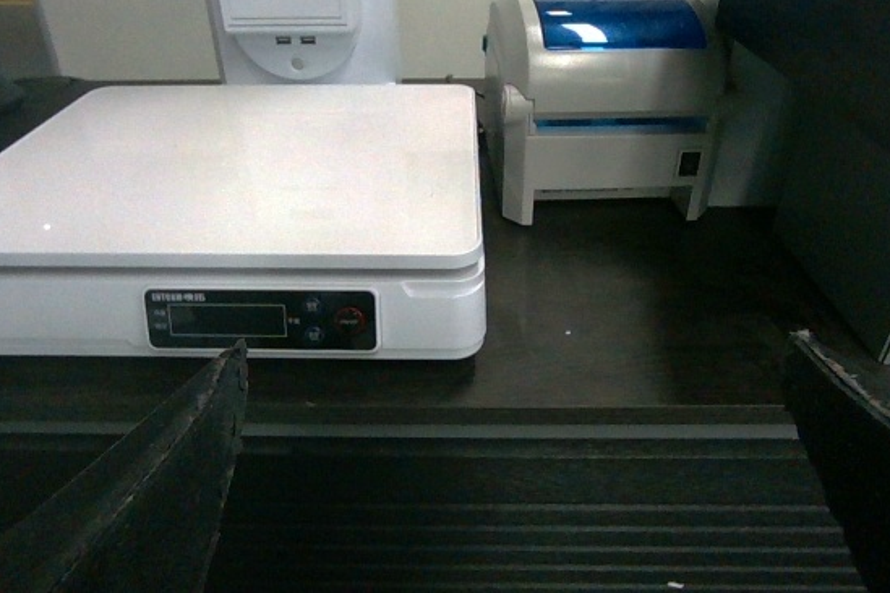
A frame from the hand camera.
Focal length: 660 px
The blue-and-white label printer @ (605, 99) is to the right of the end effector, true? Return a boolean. true
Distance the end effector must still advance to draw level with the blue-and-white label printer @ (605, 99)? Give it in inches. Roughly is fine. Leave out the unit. 16
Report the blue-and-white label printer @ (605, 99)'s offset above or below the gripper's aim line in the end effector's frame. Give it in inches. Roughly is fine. down by 4
